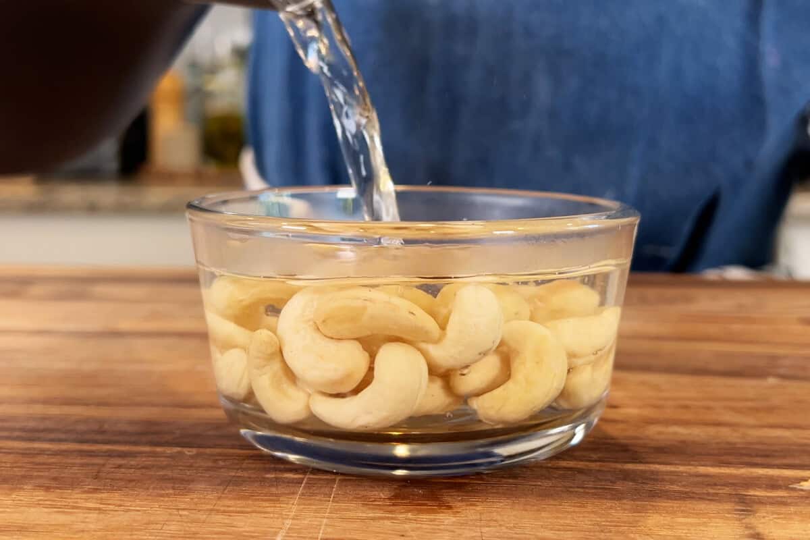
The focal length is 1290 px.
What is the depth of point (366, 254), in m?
0.32
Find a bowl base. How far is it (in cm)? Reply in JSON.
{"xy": [420, 450], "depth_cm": 32.6}
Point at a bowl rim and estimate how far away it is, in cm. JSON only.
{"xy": [409, 230], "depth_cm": 31.0}
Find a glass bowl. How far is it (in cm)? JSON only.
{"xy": [412, 322], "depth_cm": 31.3}
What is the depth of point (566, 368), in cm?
33.1
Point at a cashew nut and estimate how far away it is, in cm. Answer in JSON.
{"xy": [373, 316], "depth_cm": 31.2}
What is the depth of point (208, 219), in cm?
34.2
